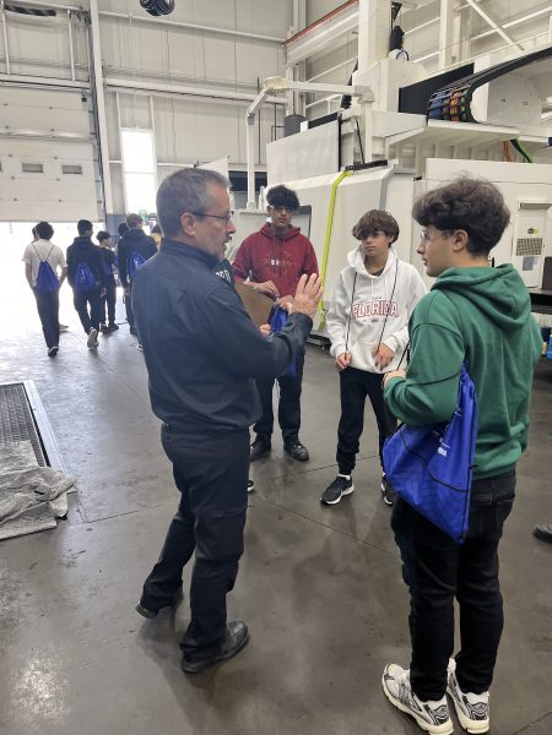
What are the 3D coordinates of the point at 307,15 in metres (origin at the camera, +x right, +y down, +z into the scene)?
(0.77, -8.73, 13.12)

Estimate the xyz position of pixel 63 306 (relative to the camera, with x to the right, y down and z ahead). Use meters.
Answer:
(-4.57, -1.30, 11.38)

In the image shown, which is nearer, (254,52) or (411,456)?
(411,456)

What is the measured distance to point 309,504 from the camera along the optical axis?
2.93 metres

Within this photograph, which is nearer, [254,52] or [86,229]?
[86,229]

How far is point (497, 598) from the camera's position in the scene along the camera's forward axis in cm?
144

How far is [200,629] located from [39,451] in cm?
242

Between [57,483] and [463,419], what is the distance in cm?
258

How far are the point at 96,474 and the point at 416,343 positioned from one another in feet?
8.76

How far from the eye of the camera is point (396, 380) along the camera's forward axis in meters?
1.39

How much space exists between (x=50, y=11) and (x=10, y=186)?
3716 millimetres

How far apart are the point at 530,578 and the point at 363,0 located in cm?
655

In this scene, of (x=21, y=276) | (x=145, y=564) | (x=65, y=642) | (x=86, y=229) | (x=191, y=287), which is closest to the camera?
(x=191, y=287)

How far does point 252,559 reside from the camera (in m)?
2.43

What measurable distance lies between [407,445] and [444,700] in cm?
80

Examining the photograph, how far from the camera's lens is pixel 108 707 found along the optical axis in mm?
1662

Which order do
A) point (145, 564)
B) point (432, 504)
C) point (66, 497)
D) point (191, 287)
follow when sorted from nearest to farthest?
point (432, 504) < point (191, 287) < point (145, 564) < point (66, 497)

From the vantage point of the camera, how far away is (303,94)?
13336mm

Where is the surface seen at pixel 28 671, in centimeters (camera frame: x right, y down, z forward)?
(-84, 104, 180)

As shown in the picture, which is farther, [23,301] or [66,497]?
[23,301]

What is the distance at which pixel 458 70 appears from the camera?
5562 millimetres

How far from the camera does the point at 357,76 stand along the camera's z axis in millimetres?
6305

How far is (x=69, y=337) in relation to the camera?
25.8 feet
